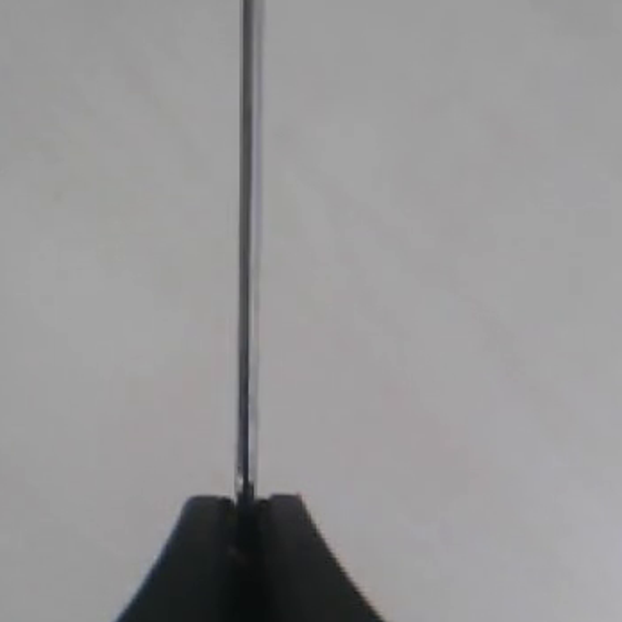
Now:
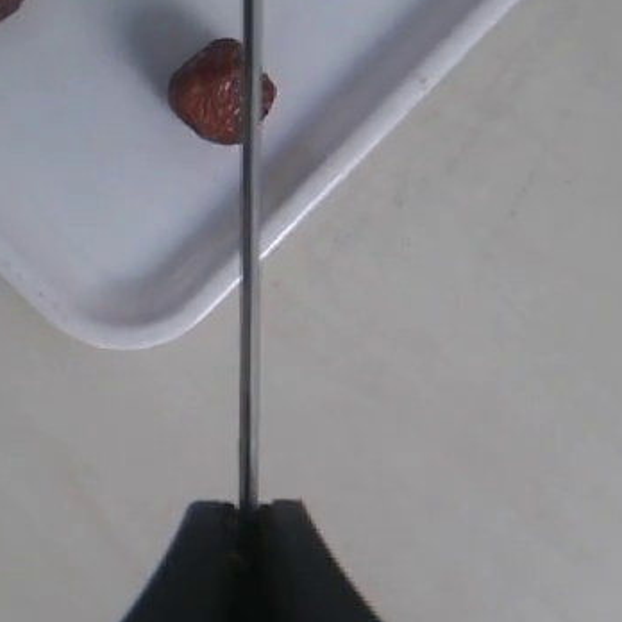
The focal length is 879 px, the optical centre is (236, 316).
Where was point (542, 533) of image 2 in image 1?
[605, 80]
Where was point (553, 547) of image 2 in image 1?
[615, 96]
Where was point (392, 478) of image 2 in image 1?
[449, 18]
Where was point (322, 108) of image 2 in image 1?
out of view
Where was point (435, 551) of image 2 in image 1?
[489, 101]
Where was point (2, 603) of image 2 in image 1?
[21, 159]
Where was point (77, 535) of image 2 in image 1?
[102, 83]
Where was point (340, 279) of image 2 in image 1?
out of view
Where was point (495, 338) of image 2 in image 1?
out of view
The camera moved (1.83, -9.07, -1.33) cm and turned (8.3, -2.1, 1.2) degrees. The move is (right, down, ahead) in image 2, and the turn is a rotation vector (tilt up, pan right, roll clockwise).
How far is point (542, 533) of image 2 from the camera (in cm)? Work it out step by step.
Same point in image 1: (605, 80)
Lens distortion: small
With the camera's turn undone = (605, 80) rotated by (-8.3, 2.1, -1.2) degrees = (629, 202)
Disparity in y = 202 − 533 = -331 px
Pixels from centre = 202 − 316 = -114 px
Depth = (focal length × move down − pixels from centre × move ahead) / disparity = (879 × (-9.07) − (-114) × (-1.33)) / (-331) = (-7972.53 − 151.62) / (-331) = -8124.15 / (-331) = 24.5 cm
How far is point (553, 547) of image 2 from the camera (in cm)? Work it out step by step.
Same point in image 1: (615, 96)
Lens distortion: small
With the camera's turn undone = (615, 96) rotated by (-8.3, 2.1, -1.2) degrees = (640, 217)
Disparity in y = 217 − 547 = -330 px
Pixels from centre = 217 − 316 = -99 px
Depth = (focal length × move down − pixels from centre × move ahead) / disparity = (879 × (-9.07) − (-99) × (-1.33)) / (-330) = (-7972.53 − 131.67) / (-330) = -8104.2 / (-330) = 24.6 cm
